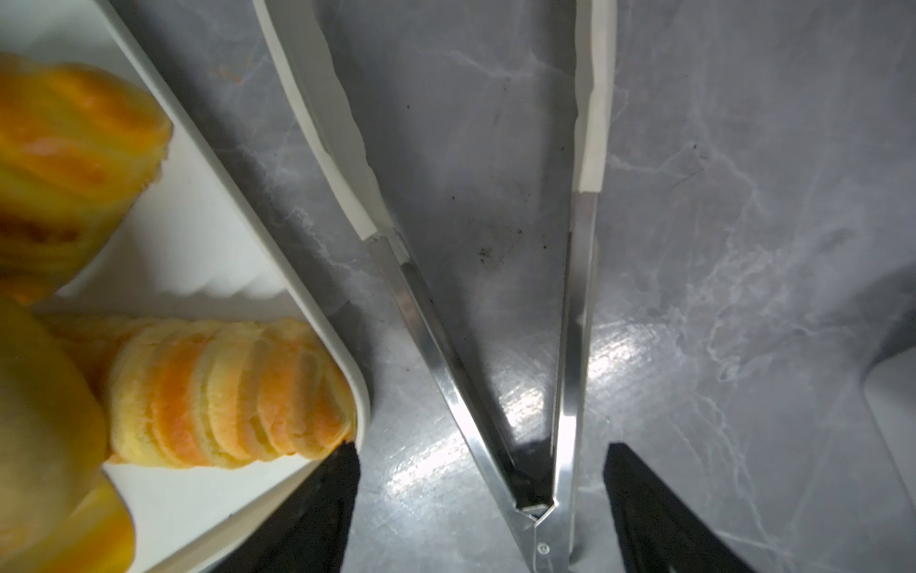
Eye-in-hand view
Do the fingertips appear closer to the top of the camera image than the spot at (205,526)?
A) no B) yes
B
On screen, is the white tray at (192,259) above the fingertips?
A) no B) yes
B
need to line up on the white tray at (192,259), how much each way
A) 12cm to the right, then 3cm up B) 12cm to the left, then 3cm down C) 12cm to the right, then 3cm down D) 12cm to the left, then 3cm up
D
